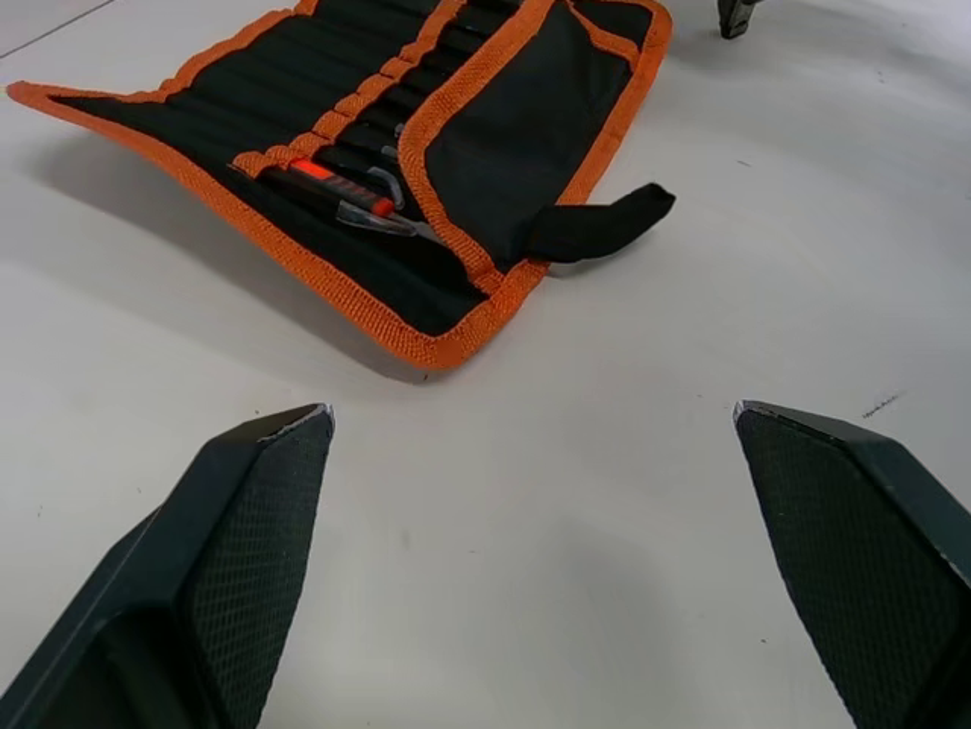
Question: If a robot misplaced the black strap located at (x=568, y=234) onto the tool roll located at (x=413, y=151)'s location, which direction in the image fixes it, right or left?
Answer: right

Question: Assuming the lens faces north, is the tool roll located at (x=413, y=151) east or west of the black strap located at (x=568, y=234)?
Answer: west

